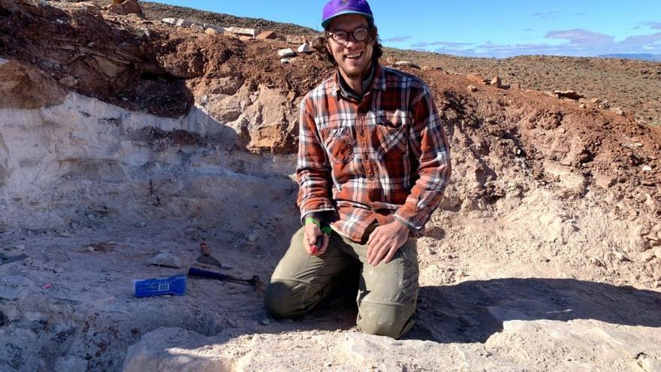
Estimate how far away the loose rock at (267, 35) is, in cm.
635.5
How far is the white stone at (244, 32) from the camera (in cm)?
648.0
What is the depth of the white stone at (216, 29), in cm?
638.3
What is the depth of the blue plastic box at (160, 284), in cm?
315.2
